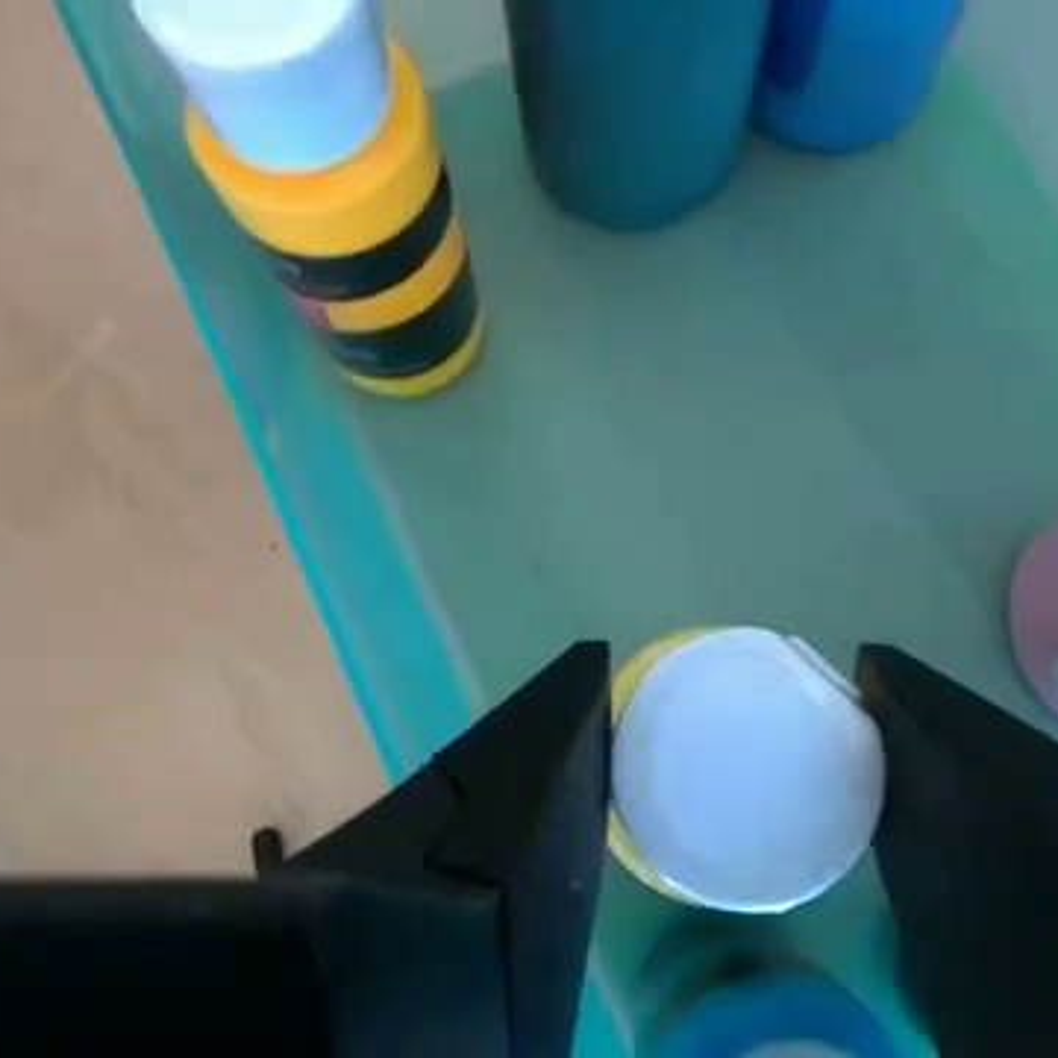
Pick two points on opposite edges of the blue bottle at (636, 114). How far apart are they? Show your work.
Physical size ≈ 4.5 cm
Edges: (521, 114), (747, 114)
Size in pixels = 747 - 521 = 226 px
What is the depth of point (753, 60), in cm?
17.6
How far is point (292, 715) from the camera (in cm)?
18.7
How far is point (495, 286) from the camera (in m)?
0.21
